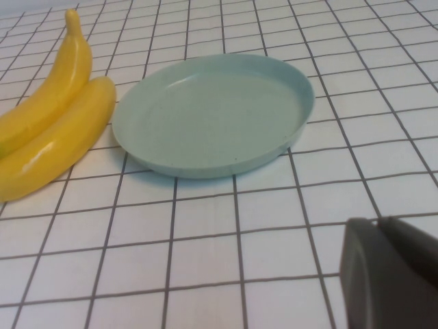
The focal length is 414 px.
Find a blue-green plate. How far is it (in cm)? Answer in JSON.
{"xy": [213, 113], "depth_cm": 40.6}
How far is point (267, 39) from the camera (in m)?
0.52
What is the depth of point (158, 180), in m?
0.34
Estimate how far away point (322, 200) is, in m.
0.30
